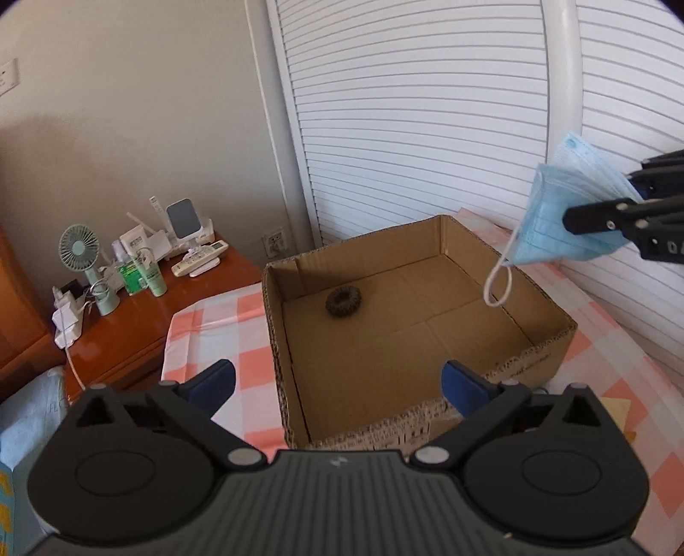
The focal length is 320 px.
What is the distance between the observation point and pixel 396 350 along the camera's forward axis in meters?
0.32

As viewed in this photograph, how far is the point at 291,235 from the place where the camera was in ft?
3.64

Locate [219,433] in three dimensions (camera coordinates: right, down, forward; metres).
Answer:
(-0.029, 0.035, 0.067)

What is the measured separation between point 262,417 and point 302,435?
0.08 metres

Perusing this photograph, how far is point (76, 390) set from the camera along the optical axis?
41.8 centimetres

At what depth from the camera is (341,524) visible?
0.138ft

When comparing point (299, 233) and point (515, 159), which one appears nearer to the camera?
point (515, 159)

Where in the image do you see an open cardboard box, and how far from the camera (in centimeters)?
(552, 341), 21.2 centimeters

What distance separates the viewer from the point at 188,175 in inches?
31.39

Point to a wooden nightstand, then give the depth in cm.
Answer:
(128, 332), 52.7 cm

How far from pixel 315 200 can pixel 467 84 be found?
0.66 meters

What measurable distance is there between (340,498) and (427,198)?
0.67 m

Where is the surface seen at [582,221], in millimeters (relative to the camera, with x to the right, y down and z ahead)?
(153, -42, 154)

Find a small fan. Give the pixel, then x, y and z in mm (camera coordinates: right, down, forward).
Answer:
[83, 252], at (-557, -77, 528)

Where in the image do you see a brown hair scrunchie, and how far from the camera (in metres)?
[343, 301], 0.384 metres

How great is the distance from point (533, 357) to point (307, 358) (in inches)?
8.73

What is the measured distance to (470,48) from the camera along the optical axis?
0.38m

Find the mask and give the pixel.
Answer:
(560, 214)

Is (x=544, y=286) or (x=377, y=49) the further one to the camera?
(x=377, y=49)

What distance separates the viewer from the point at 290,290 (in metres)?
0.41

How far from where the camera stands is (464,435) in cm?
6.6

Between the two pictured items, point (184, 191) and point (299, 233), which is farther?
point (299, 233)
